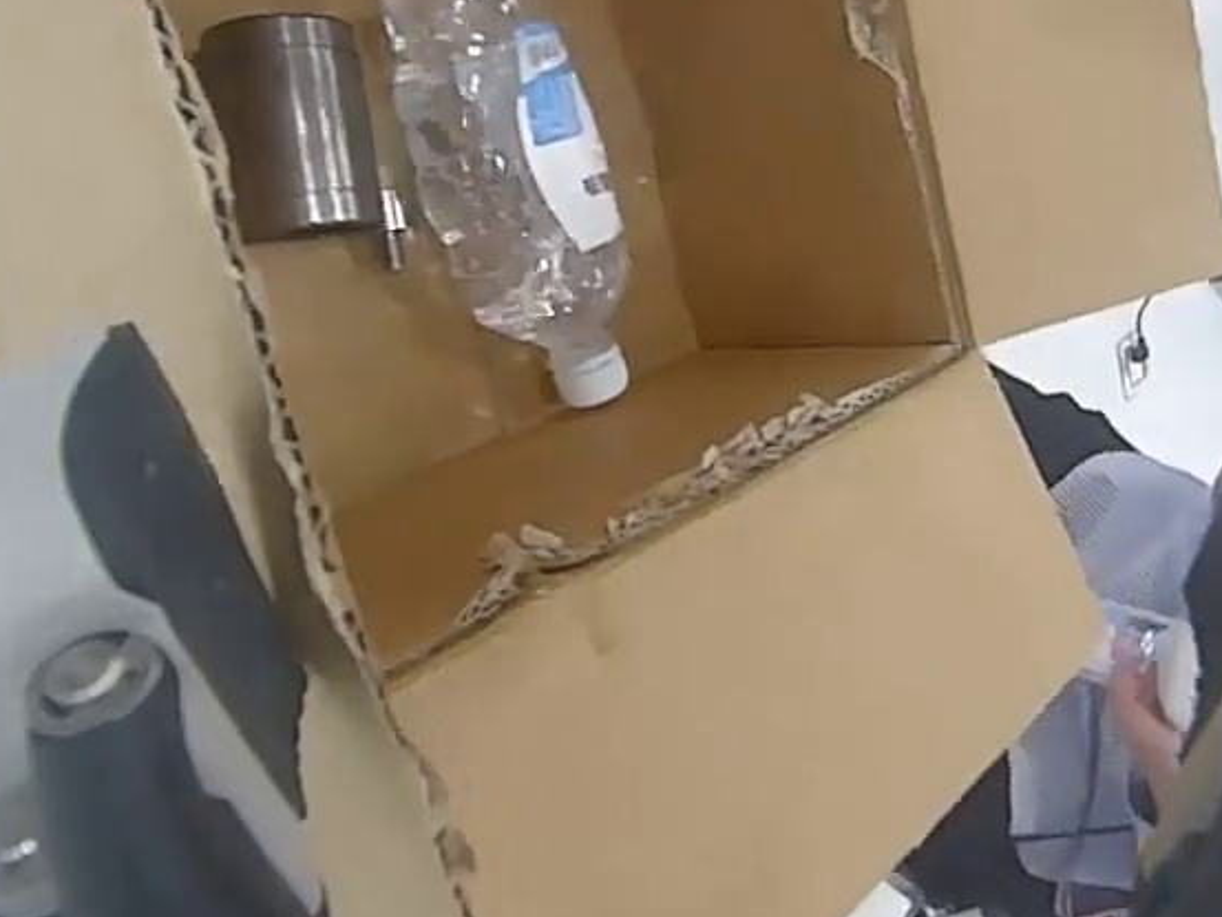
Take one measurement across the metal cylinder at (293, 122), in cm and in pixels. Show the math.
Real span ≈ 7.4 cm
Edges: (264, 13), (324, 232)
Span in the image = √((324 - 264)² + (232 - 13)²) = 227 px
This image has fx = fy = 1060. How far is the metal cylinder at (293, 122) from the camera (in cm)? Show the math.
Distance = focal length × real span / span in the image = 1060 × 7.4 / 227 = 34.6 cm
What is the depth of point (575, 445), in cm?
38.6
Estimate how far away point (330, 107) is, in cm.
35.6
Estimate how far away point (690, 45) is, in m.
0.430
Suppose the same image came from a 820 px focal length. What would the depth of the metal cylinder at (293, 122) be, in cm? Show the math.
Distance = focal length × real span / span in the image = 820 × 7.4 / 227 = 26.7 cm
